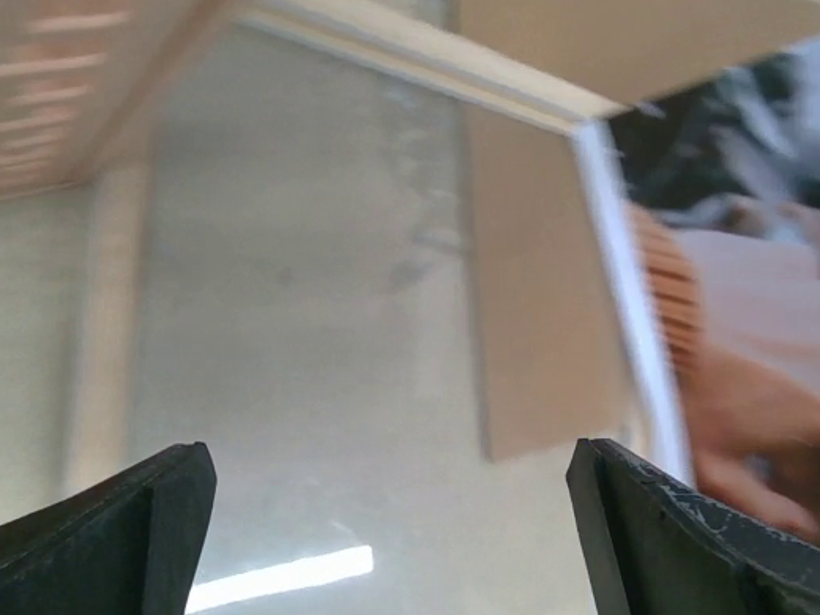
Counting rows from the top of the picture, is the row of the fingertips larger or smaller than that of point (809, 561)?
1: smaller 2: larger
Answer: 1
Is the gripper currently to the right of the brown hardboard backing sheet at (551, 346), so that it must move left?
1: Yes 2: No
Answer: 2
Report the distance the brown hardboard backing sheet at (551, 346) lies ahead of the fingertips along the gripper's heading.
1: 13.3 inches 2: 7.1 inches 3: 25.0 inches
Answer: 2
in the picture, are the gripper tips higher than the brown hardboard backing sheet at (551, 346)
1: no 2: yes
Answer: 1
